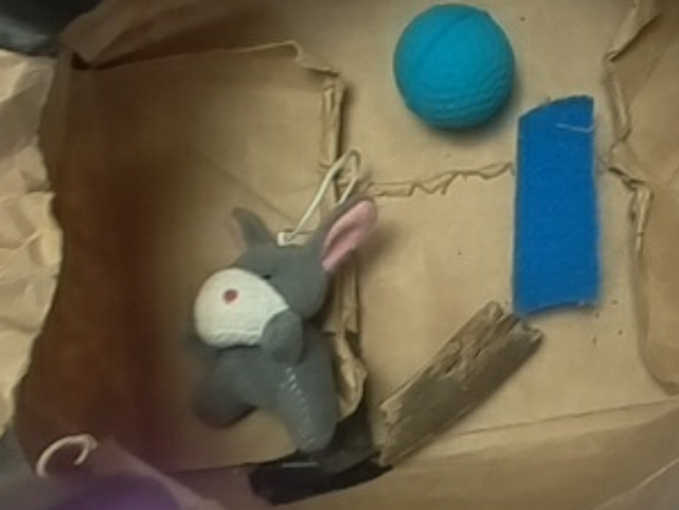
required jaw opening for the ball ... 39 mm.
